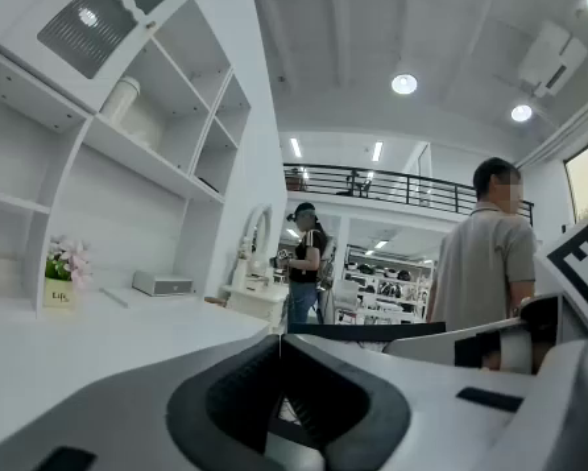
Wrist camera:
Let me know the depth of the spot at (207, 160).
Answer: 1.02 m
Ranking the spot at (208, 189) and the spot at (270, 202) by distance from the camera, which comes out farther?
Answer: The spot at (270, 202)
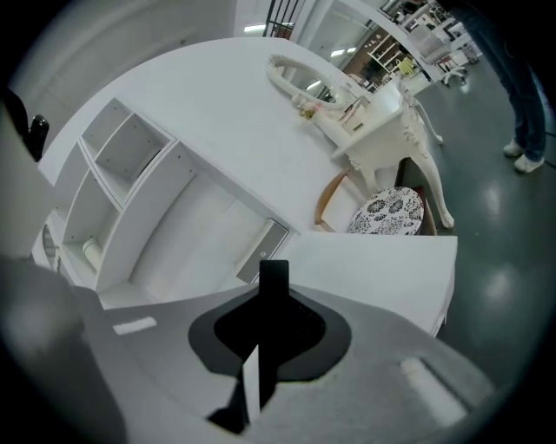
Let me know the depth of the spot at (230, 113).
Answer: 0.60 m
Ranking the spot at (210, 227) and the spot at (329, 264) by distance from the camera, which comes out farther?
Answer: The spot at (210, 227)
